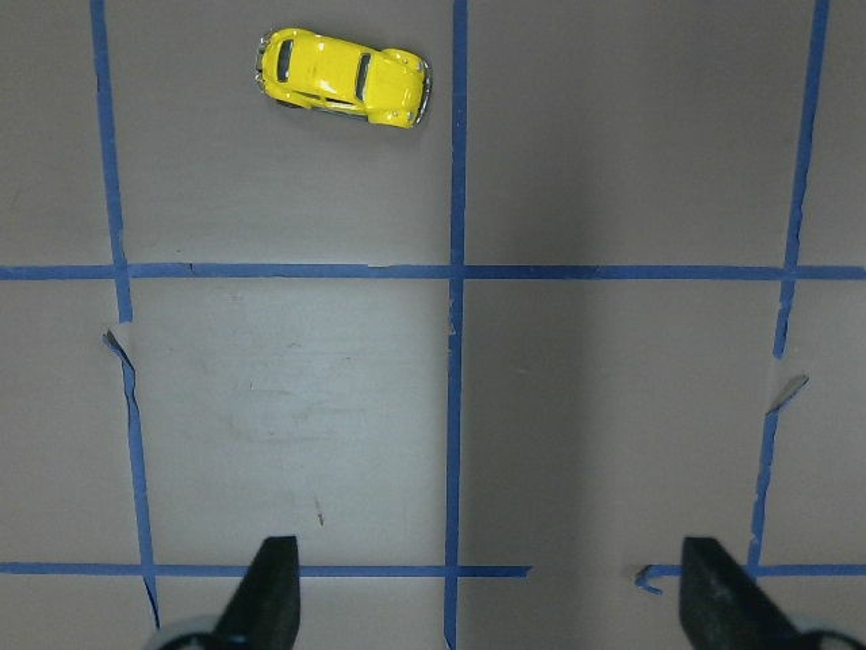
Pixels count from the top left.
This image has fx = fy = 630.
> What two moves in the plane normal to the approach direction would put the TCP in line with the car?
91mm to the left; 195mm up.
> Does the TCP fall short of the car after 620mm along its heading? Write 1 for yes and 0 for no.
0
